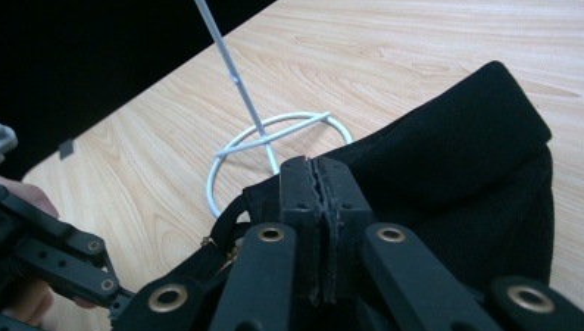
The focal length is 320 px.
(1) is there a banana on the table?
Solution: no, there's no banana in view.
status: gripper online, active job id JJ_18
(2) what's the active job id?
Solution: it's JJ_18
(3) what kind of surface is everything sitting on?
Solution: a light wood-grain table
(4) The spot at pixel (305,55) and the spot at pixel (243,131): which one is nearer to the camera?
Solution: The spot at pixel (243,131).
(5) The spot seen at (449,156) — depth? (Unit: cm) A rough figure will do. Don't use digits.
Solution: Fifteen centimetres.
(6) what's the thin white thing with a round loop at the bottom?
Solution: it looks like a white wire stand with a ring-shaped base.
